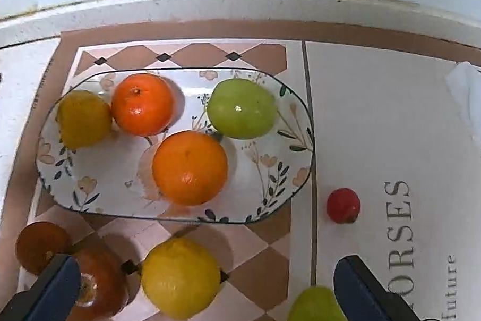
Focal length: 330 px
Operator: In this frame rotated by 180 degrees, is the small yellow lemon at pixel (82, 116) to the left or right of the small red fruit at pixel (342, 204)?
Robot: Right.
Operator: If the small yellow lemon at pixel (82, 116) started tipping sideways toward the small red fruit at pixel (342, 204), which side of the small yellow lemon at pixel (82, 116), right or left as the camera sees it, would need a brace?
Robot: Right.
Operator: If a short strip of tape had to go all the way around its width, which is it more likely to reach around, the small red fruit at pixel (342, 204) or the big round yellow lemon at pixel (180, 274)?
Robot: The small red fruit.
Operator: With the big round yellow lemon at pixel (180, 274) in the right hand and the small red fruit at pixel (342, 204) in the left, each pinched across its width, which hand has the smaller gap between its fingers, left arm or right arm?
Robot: Left arm.
